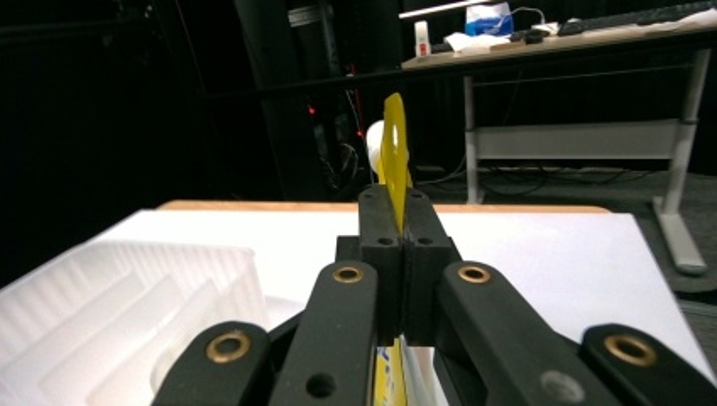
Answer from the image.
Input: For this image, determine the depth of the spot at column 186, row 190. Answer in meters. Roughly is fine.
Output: about 1.6 m
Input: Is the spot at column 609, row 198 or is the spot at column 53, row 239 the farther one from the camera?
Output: the spot at column 609, row 198
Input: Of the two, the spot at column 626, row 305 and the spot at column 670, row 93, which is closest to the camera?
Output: the spot at column 626, row 305
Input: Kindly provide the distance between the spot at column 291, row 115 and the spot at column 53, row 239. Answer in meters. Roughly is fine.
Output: about 1.0 m
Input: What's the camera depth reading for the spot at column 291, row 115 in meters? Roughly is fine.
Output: about 1.6 m
